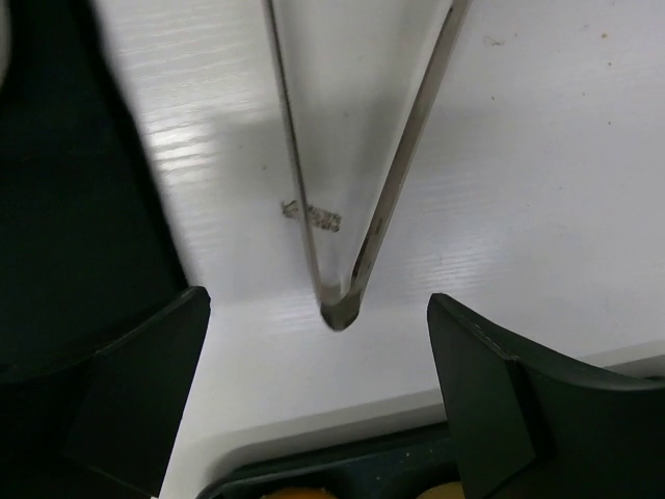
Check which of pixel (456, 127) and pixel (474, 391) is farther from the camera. Pixel (456, 127)
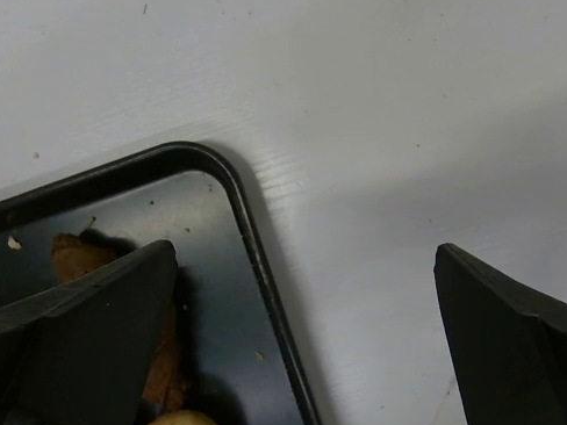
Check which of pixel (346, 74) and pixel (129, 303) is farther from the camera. Pixel (346, 74)
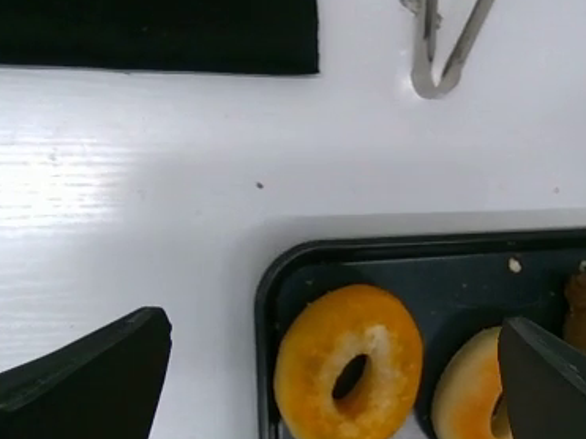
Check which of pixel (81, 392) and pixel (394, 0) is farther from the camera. Pixel (394, 0)
